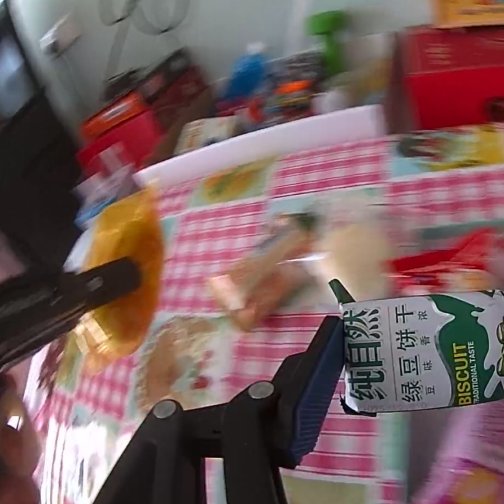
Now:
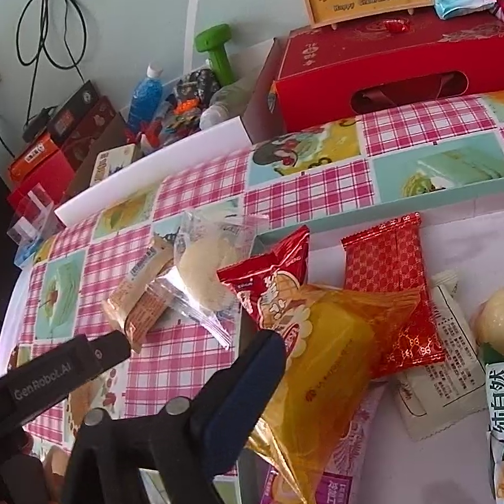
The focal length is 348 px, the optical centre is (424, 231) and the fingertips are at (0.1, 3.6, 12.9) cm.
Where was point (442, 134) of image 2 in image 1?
out of view
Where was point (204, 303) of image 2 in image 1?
[357, 292]
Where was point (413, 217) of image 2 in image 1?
out of view
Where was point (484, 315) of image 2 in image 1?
out of view
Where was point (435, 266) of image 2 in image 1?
out of view
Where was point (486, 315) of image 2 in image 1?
out of view
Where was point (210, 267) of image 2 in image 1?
[369, 256]
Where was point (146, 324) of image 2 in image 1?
[266, 307]
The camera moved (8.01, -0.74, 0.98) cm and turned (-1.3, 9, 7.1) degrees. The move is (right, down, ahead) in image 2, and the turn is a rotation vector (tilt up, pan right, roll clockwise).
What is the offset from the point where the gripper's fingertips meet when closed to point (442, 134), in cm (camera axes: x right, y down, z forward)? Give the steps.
Match in image 1: out of view, so can't triangulate
Depth ≈ 31.1 cm
Right of the camera ≈ 1.6 cm
Down from the camera ≈ -9.0 cm
From the fingertips = (right, down, depth) - fingertips = (1.6, -9.0, 31.1) - (0.1, 3.6, 12.9) = (1.5, -12.6, 18.2) cm
If I closed now, would that point be between the fingertips? no
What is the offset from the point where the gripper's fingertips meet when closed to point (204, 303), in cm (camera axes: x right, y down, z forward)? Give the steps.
Match in image 1: (357, 292)
Lens distortion: too large to triangulate
Depth ≈ 20.6 cm
Right of the camera ≈ -15.5 cm
Down from the camera ≈ 5.1 cm
From the fingertips = (right, down, depth) - fingertips = (-15.5, 5.1, 20.6) - (0.1, 3.6, 12.9) = (-15.6, 1.5, 7.7) cm
If I closed now, would that point be between the fingertips? no
